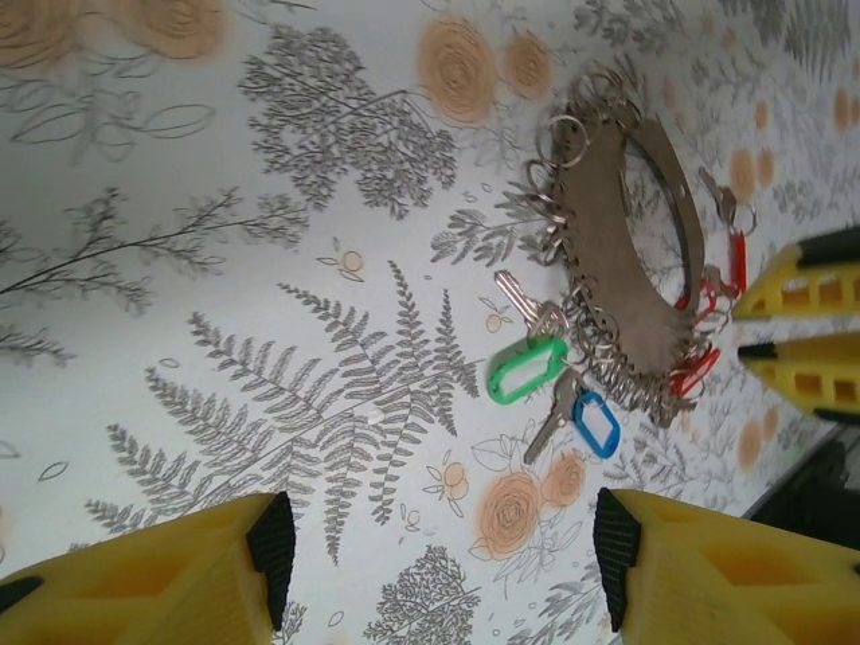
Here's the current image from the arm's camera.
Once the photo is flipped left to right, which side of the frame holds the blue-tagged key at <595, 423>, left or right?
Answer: left
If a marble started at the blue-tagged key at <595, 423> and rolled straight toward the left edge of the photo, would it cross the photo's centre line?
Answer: yes
